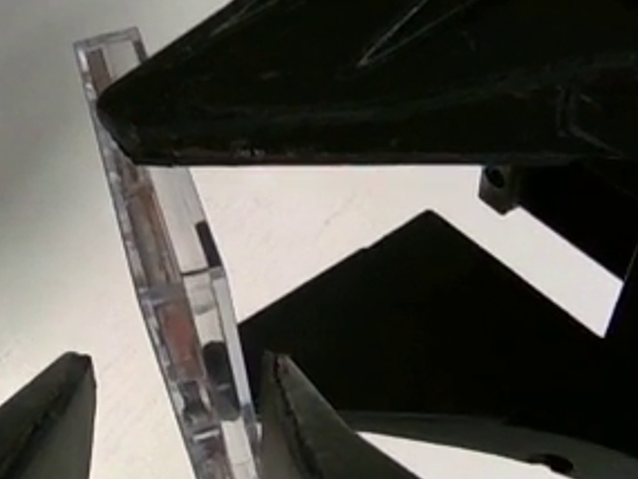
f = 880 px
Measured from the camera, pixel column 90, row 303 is 38.1 centimetres away.
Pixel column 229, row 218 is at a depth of 44.3 centimetres.
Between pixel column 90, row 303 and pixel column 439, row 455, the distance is 24.2 centimetres.
